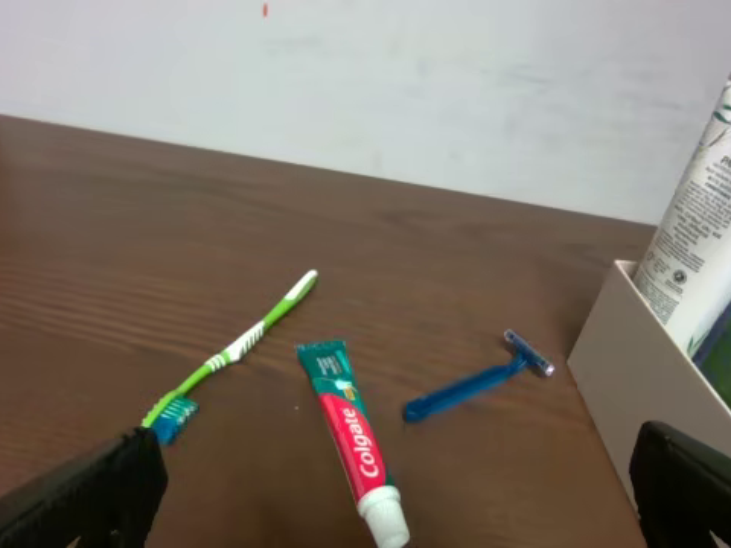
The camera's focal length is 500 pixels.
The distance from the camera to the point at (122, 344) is 332 mm.
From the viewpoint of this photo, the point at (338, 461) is 275 mm away.
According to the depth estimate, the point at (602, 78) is 510 mm from the camera.
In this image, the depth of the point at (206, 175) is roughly 560 mm.
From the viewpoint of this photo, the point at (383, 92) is 552 mm away.
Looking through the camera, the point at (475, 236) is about 513 mm away.
